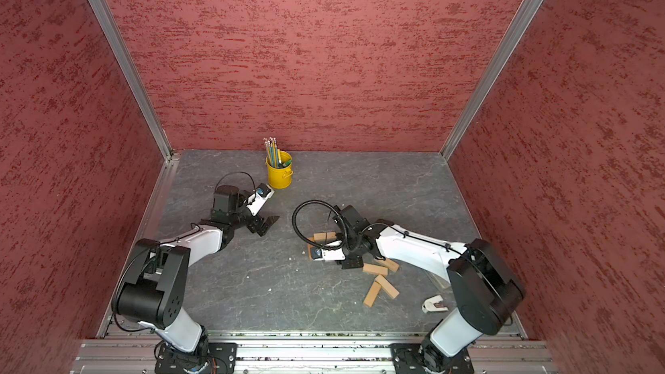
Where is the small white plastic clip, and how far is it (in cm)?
(430, 304), 82.7 cm
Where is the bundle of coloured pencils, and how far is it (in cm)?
(274, 153), 104.3 cm
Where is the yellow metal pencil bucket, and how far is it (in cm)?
(280, 177), 106.9 cm
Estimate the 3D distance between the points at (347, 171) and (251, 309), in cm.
63.4
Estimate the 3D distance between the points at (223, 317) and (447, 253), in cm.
62.2
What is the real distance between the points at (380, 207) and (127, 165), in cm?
89.9
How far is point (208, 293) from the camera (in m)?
0.87
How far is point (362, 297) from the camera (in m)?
0.86
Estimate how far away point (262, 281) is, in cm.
89.5
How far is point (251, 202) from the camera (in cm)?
82.0
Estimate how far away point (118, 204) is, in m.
0.94
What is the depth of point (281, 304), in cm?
84.7
